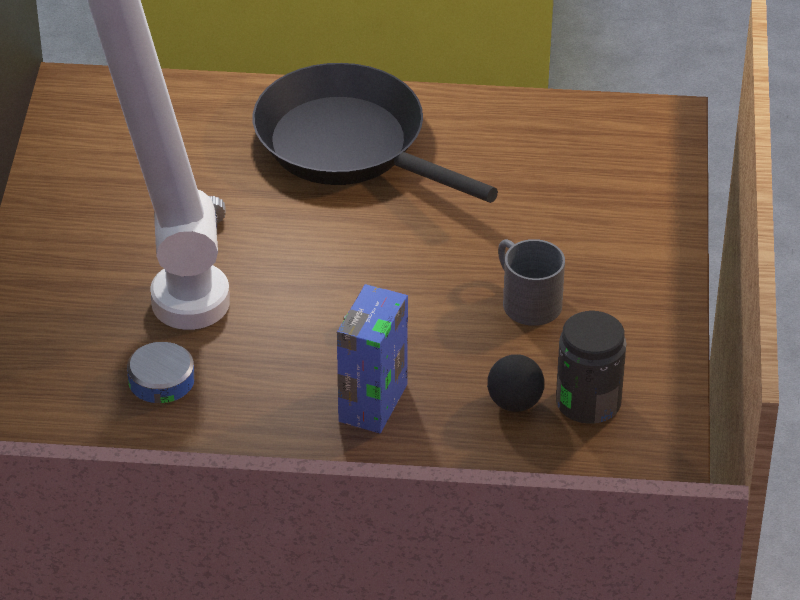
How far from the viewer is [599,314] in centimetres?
335.7

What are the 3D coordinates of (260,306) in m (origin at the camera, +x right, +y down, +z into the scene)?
(-0.185, 0.009, 3.552)

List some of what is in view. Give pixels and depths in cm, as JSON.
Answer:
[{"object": "ball", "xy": [515, 383], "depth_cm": 336.2}, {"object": "jar", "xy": [591, 367], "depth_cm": 332.1}]

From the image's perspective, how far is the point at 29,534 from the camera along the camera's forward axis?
2964 millimetres

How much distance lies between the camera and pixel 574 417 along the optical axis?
338.9 cm

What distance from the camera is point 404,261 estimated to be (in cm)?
361.6

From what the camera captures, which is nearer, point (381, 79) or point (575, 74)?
point (381, 79)

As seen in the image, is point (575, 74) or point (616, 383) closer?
point (616, 383)

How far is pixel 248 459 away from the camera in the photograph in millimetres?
2873

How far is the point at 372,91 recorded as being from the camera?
385.1cm

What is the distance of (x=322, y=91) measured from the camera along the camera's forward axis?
385.9 centimetres

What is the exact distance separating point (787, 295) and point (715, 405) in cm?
67.6

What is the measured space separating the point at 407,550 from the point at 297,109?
1.073m

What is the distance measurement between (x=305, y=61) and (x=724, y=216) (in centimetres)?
84.6

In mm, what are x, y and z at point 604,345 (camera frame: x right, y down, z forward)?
(253, 56, 3317)

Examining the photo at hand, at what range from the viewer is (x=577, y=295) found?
3569 mm

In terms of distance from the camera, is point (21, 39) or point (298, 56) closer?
point (21, 39)

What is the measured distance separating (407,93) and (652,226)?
1.353 feet
